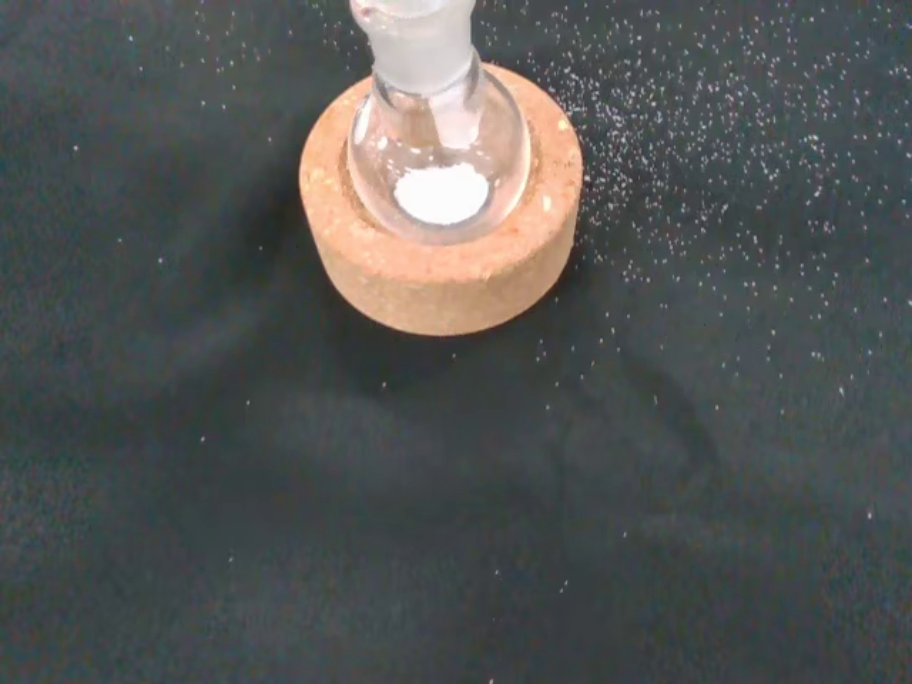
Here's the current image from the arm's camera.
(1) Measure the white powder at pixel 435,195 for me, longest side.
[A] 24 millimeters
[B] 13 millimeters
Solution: A
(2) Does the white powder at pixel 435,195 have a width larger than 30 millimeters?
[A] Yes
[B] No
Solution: B
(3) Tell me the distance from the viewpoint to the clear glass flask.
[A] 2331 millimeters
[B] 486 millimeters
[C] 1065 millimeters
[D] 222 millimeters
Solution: D
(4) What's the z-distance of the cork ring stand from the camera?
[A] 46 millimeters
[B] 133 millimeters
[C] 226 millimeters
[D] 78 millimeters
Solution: C
